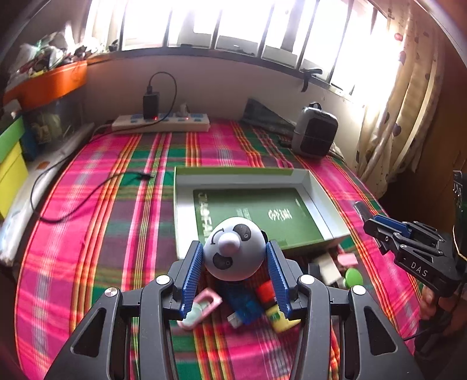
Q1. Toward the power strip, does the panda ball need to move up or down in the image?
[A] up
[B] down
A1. [A]

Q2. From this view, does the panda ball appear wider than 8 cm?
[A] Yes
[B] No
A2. [B]

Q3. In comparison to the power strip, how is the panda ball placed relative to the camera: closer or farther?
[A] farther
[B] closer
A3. [B]

